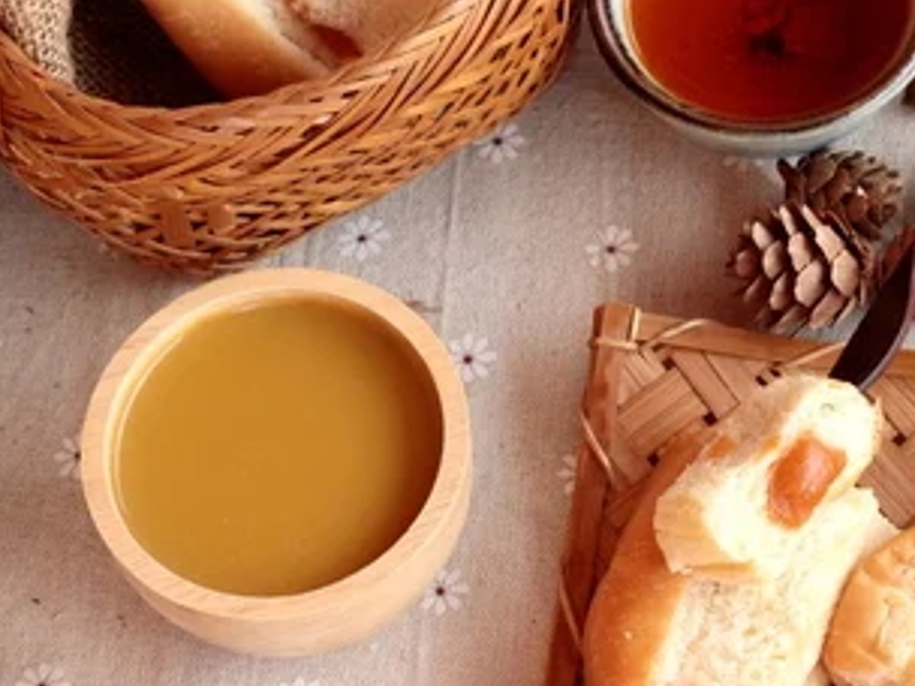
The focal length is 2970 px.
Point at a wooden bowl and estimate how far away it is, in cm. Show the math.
Position in the image: (311, 606)
Edges: (170, 305), (377, 627)
Apparent span = sqrt((377 - 170)^2 + (627 - 305)^2) = 383 px
Real span: about 9.3 cm
Depth = focal length * real span / apparent span = 2970 * 9.3 / 383 = 72.1 cm
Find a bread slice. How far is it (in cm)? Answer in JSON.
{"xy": [717, 639], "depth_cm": 70.3}
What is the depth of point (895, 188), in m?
0.762
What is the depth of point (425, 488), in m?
0.727
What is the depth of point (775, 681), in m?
0.696
